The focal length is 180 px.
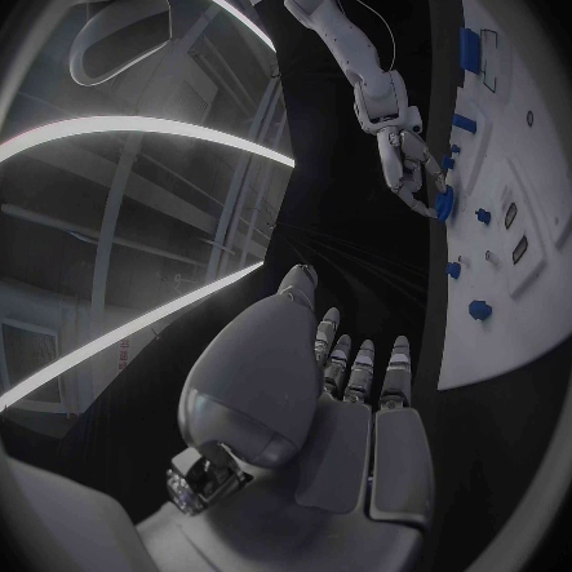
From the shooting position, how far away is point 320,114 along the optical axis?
108.0 centimetres

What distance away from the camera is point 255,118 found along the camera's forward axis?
2478 millimetres

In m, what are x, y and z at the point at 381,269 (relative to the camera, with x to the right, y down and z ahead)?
(0.587, -0.082, 0.983)

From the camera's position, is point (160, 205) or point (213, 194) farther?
point (213, 194)

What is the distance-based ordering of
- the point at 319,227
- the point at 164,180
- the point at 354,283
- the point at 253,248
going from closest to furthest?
the point at 354,283 → the point at 319,227 → the point at 164,180 → the point at 253,248

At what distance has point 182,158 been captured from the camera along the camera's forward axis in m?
1.780

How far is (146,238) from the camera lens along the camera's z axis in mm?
1696

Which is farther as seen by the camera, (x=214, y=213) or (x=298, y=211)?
(x=214, y=213)

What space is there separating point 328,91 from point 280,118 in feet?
8.402

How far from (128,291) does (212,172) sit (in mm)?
1740

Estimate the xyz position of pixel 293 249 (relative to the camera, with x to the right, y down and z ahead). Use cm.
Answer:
(6.2, -23.4, 139.1)

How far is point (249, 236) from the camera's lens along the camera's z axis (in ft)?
9.491

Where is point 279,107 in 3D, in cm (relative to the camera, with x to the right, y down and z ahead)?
(-10.2, -282.8, 278.0)

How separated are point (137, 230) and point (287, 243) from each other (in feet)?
5.879

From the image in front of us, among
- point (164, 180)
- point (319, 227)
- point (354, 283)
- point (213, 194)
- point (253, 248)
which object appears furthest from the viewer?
point (253, 248)

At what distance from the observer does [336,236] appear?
120.0 centimetres

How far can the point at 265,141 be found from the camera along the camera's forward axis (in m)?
2.739

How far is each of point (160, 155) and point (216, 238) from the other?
1175mm

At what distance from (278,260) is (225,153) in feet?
5.982

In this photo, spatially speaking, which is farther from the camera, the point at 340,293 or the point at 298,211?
the point at 298,211

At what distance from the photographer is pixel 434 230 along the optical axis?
316mm

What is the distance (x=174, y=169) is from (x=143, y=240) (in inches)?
31.94

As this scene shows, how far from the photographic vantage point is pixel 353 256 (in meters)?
1.108
